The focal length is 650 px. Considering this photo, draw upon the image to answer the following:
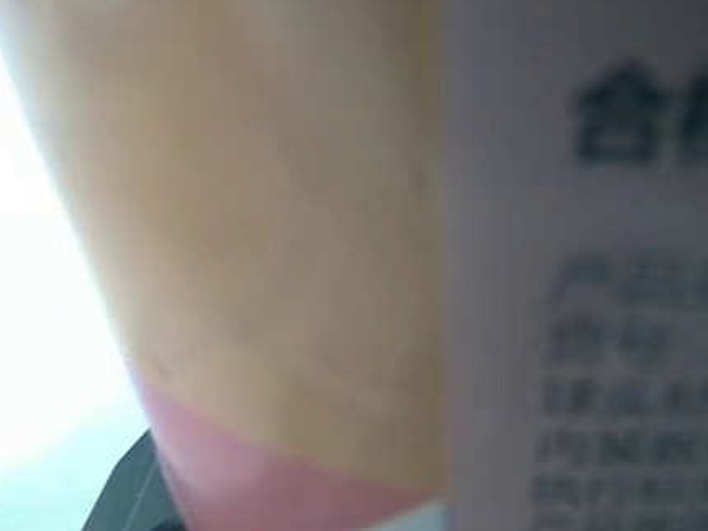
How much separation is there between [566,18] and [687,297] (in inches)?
0.78

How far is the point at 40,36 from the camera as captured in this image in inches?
1.93

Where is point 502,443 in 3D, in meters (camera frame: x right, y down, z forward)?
(0.011, 0.014, 0.048)

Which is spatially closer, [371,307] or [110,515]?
[371,307]

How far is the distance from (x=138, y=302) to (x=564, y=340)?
0.035 meters

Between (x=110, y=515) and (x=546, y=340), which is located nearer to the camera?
(x=546, y=340)

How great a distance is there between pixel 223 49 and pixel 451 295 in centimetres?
2.2

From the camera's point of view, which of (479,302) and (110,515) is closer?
(479,302)

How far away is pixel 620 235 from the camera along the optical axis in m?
0.040

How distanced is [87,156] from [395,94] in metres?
0.026

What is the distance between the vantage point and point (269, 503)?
0.059m

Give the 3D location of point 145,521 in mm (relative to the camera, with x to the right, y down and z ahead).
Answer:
(-21, 26, 67)

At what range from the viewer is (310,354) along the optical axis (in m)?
0.050

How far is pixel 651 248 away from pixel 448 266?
13 mm

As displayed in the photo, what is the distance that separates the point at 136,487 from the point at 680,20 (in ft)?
0.216

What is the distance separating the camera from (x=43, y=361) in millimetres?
149

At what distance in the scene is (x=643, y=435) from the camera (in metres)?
0.046

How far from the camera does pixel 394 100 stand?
4.0 centimetres

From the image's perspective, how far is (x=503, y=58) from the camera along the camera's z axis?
3.8 cm

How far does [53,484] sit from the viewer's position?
0.120 m

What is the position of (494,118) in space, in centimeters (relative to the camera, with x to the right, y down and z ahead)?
(0.9, -0.9, 3.9)
